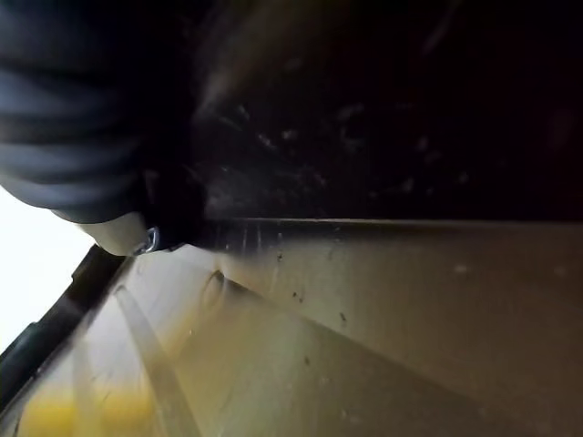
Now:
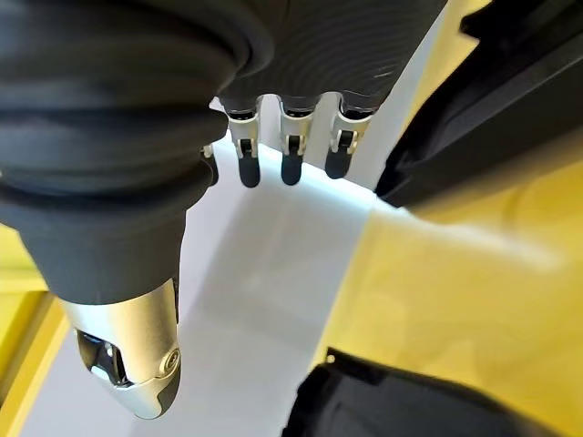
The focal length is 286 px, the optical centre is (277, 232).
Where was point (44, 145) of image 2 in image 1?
moved
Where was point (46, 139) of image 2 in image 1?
moved
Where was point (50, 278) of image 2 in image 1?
on the gripper
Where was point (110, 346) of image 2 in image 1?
moved
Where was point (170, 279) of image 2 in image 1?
on the gripper
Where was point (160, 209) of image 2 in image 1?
on the gripper
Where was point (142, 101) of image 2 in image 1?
on the gripper
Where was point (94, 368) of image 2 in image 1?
moved
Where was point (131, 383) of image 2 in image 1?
moved
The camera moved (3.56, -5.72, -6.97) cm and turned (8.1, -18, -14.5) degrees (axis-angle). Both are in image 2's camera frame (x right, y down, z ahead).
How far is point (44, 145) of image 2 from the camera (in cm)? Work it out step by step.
Same point in image 1: it moved, so can't triangulate
Depth by eye ~ 4.7 cm
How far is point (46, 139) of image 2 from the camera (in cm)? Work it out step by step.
Same point in image 1: it moved, so can't triangulate
Depth by eye ~ 4.6 cm
